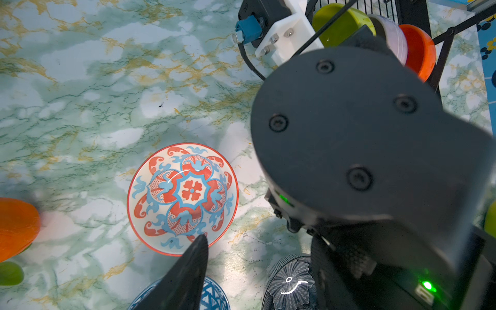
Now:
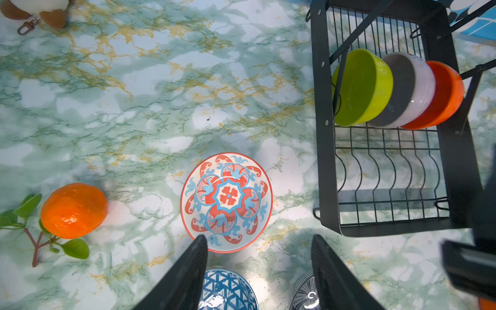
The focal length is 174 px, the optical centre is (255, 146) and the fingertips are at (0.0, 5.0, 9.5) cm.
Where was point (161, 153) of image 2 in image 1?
[104, 150]
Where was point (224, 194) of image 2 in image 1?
[187, 190]
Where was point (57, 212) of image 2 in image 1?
out of view
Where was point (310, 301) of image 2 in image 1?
[287, 285]
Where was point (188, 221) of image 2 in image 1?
[140, 225]
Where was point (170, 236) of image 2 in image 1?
[127, 242]
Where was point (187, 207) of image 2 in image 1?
[137, 210]
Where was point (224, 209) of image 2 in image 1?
[188, 206]
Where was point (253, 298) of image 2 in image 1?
[223, 296]
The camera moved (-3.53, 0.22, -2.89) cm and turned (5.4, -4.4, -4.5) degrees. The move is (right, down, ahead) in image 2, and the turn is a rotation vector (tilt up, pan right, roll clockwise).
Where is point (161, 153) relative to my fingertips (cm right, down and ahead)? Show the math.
Same point in image 1: (104, 150)
Lens distortion: small
Without the rotation = (104, 150) rotated by (-5.4, 4.4, 4.5) degrees = (125, 155)
Parallax in x = 125 - 161 = -36 px
Pixels from centre = 125 - 255 = -130 px
Depth = (focal length * move right - pixels from centre * move ahead) / parallax = (174 * (-3.53) - (-130) * (-2.89)) / (-36) = (-614.22 - 375.7) / (-36) = -989.92 / (-36) = 27.5 cm
Right of the camera ~ -15.1 cm
Down from the camera ~ 1.1 cm
Offset = (right, down, depth) - fingertips = (-15.1, 1.1, 27.5) - (0.0, 5.0, 9.5) = (-15.1, -3.9, 18.0) cm
Between the fingers? no
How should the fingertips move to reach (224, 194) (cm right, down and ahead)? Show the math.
Same point in image 1: (187, 190)
Lens distortion: small
Without the rotation = (187, 190) rotated by (-5.4, 4.4, 4.5) degrees = (197, 201)
Parallax in x = 197 - 224 = -27 px
Pixels from centre = 197 - 255 = -58 px
Depth = (focal length * move right - pixels from centre * move ahead) / parallax = (174 * (-3.53) - (-58) * (-2.89)) / (-27) = (-614.22 - 167.62) / (-27) = -781.84 / (-27) = 29.0 cm
Right of the camera ~ -5.2 cm
Down from the camera ~ 7.6 cm
Offset = (right, down, depth) - fingertips = (-5.2, 7.6, 29.0) - (0.0, 5.0, 9.5) = (-5.2, 2.6, 19.5) cm
Between the fingers? no
